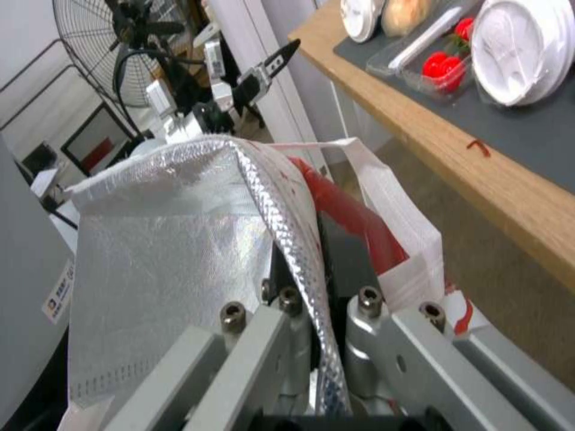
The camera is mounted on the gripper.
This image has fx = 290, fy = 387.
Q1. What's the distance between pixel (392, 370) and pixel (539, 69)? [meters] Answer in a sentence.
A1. A straight line from pixel (392, 370) to pixel (539, 69) would be 0.270 meters long.

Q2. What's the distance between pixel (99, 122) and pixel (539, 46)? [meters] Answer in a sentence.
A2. A straight line from pixel (99, 122) to pixel (539, 46) would be 2.720 meters long.

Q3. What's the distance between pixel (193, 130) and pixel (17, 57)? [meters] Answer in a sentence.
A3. A straight line from pixel (193, 130) to pixel (17, 57) would be 3.480 meters long.

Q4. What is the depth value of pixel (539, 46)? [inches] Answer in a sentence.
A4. The estimated depth of pixel (539, 46) from the camera is 9.2 inches.

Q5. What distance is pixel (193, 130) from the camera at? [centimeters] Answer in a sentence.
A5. The estimated depth of pixel (193, 130) from the camera is 46.5 centimeters.

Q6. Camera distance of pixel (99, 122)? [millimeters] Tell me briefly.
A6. Along the camera's viewing axis, pixel (99, 122) is 2292 millimeters out.

